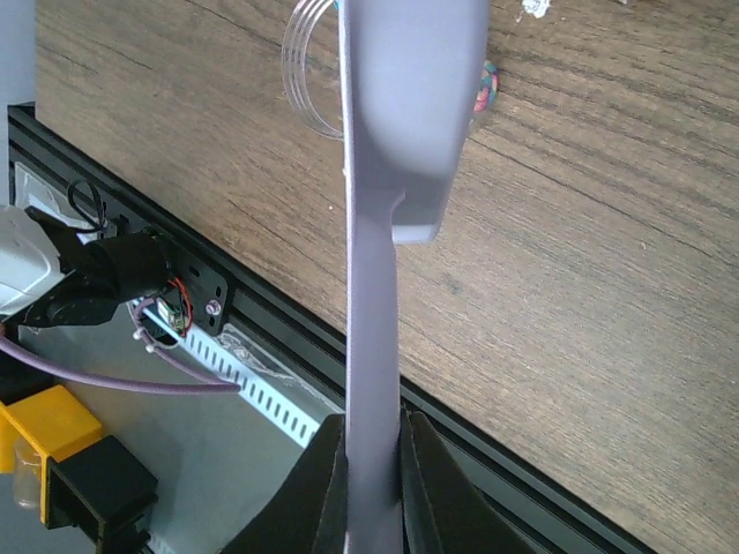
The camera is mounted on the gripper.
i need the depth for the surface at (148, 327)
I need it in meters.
0.509 meters

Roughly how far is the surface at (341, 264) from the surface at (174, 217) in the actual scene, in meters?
0.202 meters

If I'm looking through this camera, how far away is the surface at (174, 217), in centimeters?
44.8 centimeters

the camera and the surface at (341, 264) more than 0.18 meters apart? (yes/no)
yes

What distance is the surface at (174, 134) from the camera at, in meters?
0.412 meters

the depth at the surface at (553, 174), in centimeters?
26.0 centimeters

